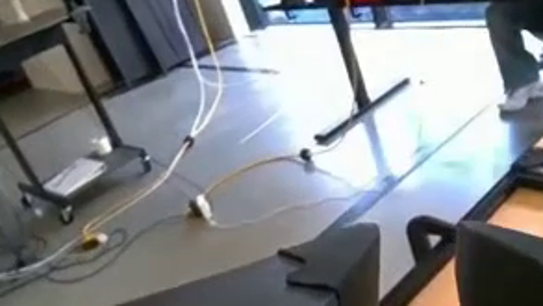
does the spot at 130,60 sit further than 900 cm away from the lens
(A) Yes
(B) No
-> (B) No
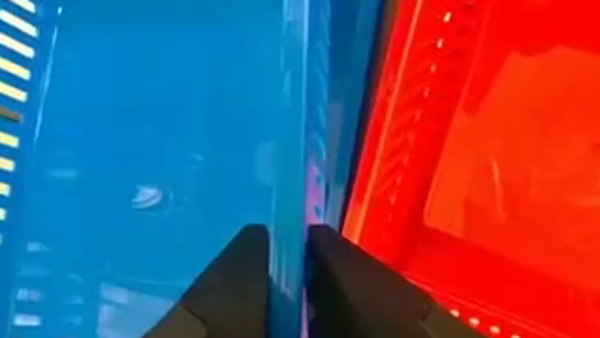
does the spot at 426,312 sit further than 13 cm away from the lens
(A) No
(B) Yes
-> (A) No
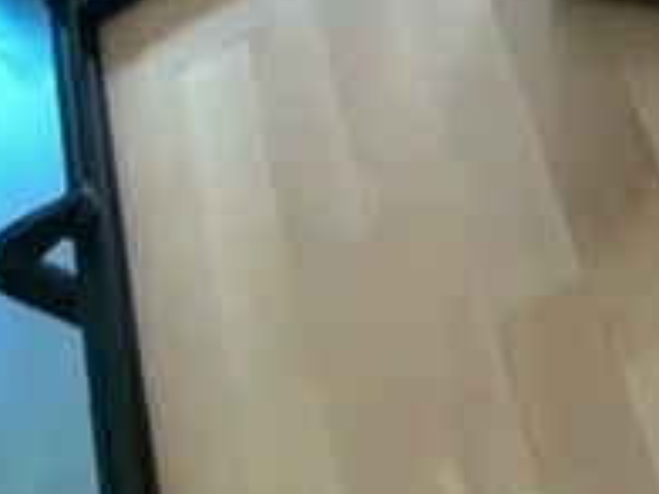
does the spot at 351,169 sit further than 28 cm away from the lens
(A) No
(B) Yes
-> (B) Yes
